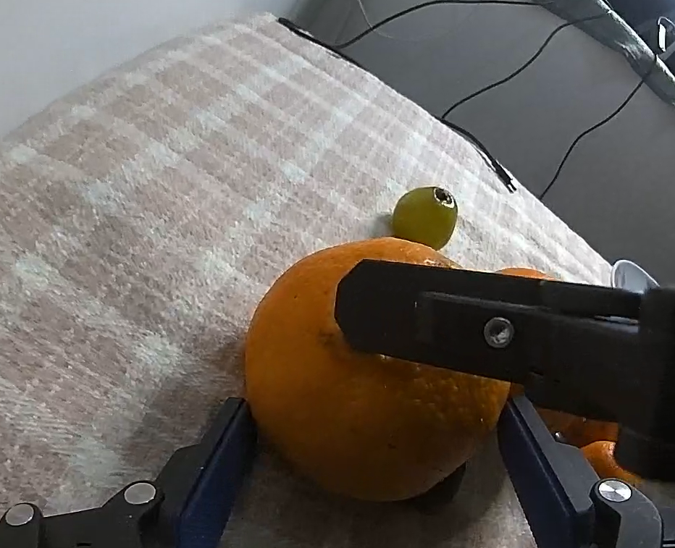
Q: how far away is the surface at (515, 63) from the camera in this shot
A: 20.2 inches
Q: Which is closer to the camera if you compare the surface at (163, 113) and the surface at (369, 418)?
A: The surface at (369, 418)
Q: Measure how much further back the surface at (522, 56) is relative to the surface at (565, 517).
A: 17.2 inches
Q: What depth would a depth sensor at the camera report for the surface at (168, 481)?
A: 3.1 inches
